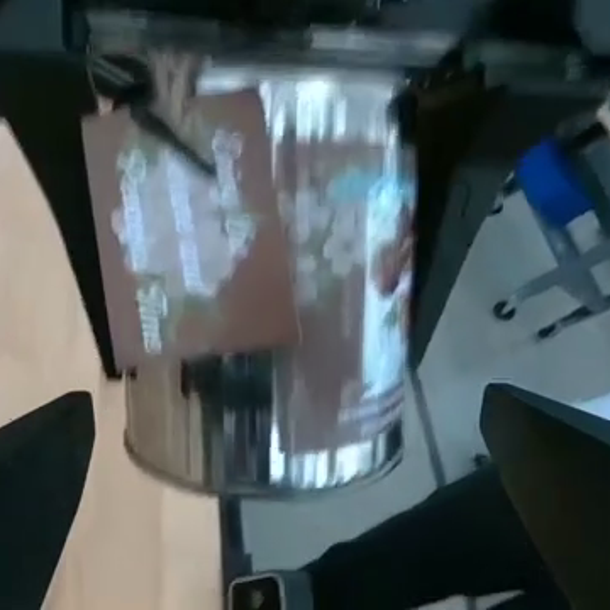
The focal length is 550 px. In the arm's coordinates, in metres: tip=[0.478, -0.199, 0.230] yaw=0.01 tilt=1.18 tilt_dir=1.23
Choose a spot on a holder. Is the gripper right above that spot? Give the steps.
Holder: pixel (273, 295)
Spot straight below the gripper: (247, 427)
Offset right in the image ≈ -0.010 m (measured parallel to the ground, though from here the point appears right of the landing spot)
Offset up in the image ≈ 0.018 m
Image right, in the arm's axes = (cos(yaw), sin(yaw)) = (cos(0.01), sin(0.01)) = (1.000, 0.010)
Image up, in the arm's axes = (-sin(yaw), cos(yaw)) = (-0.010, 1.000)
Move = offset right * image right + offset up * image up = -0.010 * (1.000, 0.010) + 0.018 * (-0.010, 1.000) = (-0.010, 0.018) m
Target = tip + move = (0.478, -0.199) + (-0.010, 0.018) = (0.468, -0.181) m
Length of the move = sqrt((-0.010)^2 + 0.018^2) = 0.021 m
Lined up (within 0.02 m)? 0.021 >= 0.02, so no
